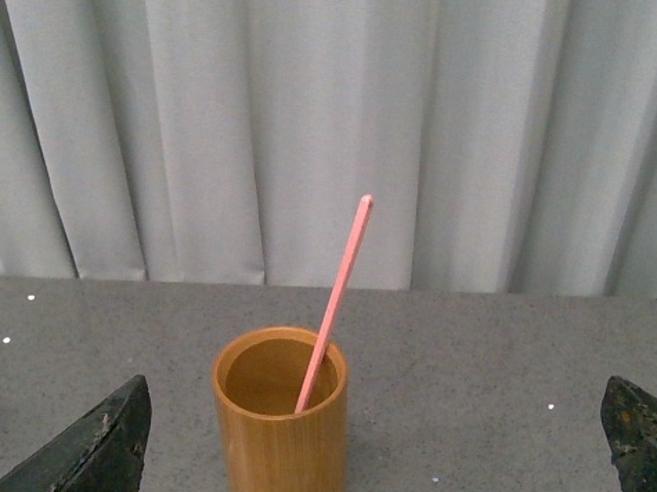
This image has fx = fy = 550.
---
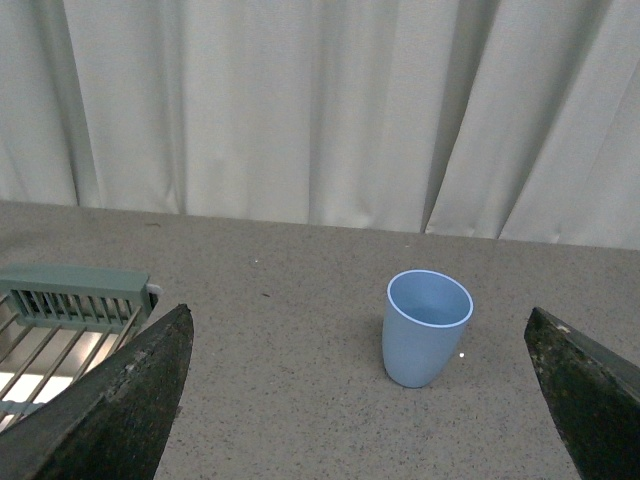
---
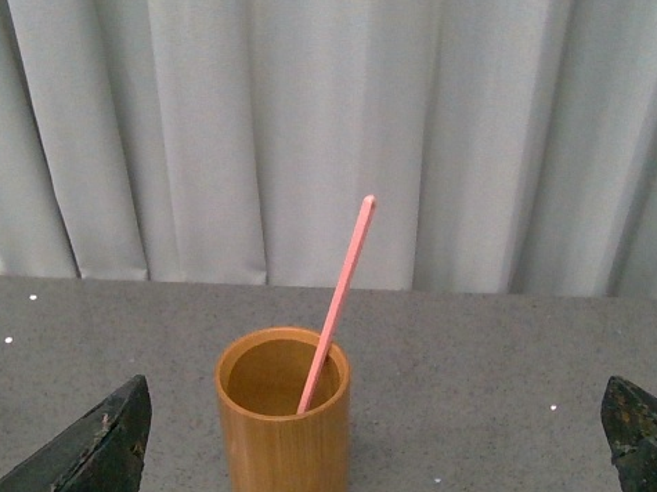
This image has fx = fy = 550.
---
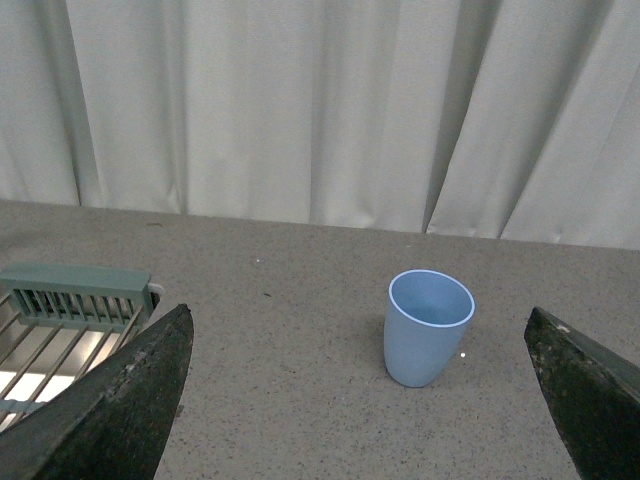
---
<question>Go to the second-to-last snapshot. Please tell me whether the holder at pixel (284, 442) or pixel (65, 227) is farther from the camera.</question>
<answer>pixel (65, 227)</answer>
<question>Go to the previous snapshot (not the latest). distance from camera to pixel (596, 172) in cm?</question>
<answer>59.9</answer>
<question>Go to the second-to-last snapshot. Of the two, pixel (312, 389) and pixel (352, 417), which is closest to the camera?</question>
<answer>pixel (312, 389)</answer>
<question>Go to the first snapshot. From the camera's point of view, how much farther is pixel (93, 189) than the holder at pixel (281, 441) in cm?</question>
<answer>27.9</answer>
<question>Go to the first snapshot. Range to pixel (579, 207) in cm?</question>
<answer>62.5</answer>
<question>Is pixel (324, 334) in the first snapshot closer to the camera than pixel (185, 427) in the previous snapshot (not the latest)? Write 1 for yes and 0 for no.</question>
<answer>1</answer>
